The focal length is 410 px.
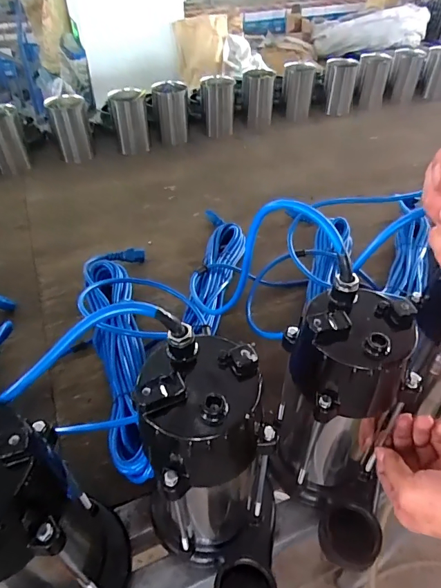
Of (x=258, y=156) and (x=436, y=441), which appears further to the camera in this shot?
(x=258, y=156)

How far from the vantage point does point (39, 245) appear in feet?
2.675

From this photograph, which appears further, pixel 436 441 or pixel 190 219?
pixel 190 219

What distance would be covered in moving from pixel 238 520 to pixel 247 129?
1027 millimetres

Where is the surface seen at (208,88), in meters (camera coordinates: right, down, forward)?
(-0.031, -0.531, 1.058)

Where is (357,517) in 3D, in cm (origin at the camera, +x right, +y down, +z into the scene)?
(13.2, 21.5, 39.5)

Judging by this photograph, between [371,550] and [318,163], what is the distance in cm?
86.1

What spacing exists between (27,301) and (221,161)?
614 millimetres

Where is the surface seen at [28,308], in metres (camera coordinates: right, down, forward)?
(-0.304, 0.024, 0.649)

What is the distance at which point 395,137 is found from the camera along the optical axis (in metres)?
1.142

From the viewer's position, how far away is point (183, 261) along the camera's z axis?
77.1 cm

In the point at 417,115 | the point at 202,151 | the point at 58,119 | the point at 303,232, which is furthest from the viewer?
the point at 417,115

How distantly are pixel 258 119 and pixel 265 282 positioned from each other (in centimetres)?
70.3

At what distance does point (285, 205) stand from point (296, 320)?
1.162 feet

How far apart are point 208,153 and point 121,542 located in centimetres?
90.5

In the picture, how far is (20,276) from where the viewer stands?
28.46 inches

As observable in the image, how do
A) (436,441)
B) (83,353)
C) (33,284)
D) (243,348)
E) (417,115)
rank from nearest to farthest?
(243,348), (436,441), (83,353), (33,284), (417,115)

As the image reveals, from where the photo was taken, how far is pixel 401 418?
37.0 cm

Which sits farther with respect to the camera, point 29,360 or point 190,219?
point 190,219

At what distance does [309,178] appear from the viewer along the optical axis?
978 millimetres

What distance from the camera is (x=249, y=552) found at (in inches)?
15.00

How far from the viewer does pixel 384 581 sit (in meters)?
0.998

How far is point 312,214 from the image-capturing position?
32.1 cm
